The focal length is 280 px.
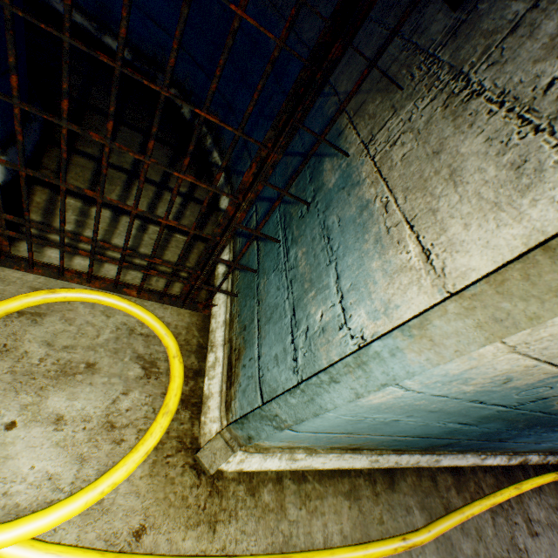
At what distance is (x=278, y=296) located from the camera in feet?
4.86

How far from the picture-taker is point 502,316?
633 mm

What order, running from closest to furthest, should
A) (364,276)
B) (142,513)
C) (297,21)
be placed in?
1. (364,276)
2. (142,513)
3. (297,21)

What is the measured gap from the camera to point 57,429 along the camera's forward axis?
1.37 metres

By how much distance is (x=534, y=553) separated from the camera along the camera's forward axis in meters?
2.55

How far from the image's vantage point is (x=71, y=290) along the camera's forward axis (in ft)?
5.59

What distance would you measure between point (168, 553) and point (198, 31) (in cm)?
472

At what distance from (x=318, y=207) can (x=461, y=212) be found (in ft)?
2.41

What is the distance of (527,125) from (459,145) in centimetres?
16

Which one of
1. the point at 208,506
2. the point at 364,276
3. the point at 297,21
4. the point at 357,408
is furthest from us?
the point at 297,21

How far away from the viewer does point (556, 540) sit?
280 centimetres

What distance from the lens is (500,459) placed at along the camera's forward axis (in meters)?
2.94

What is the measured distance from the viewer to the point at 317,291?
3.87ft

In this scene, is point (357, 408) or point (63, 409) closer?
point (357, 408)

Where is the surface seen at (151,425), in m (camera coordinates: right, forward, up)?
(-0.70, 1.53, -0.80)

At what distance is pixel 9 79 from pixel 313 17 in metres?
2.12

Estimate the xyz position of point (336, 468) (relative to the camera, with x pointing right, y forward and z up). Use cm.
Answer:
(41, 199, -136)

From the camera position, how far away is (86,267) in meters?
1.90

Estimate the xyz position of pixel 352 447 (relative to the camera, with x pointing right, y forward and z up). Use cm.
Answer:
(50, 189, -115)

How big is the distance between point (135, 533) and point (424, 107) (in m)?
2.15

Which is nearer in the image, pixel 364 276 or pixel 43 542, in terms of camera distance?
pixel 364 276

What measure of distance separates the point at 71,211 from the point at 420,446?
3.16 metres
